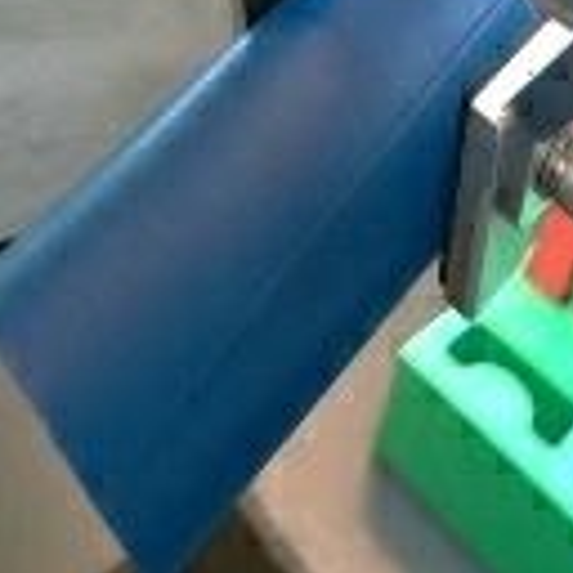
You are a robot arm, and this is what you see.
(1) At what distance from the camera does the point at [51, 396] appear, in cm?
Solution: 11.0 cm
(2) Could you estimate how much farther the point at [508, 440] is from the camera than the point at [566, 123], in cm?
Solution: 18.5 cm
(3) the point at [499, 427] vs the point at [288, 270], which is further away
Solution: The point at [499, 427]
(4) I'm checking: the point at [337, 114] further than 20 cm from the camera? Write 1 for yes and 0 for no.
Solution: 0
(5) Need depth of the point at [297, 534] from the camera. (in cm)
Solution: 30.8 cm
